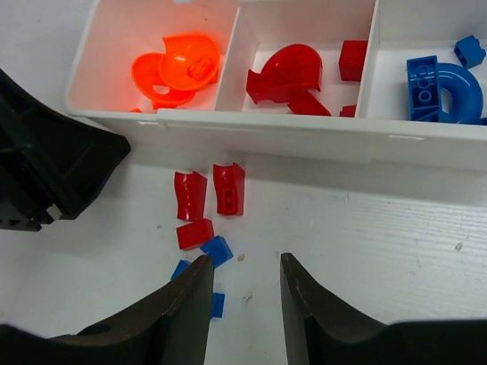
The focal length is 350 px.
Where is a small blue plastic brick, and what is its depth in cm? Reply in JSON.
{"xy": [469, 52], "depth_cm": 20.0}
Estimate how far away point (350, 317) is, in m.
0.081
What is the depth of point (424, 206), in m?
0.203
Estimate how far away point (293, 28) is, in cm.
22.8
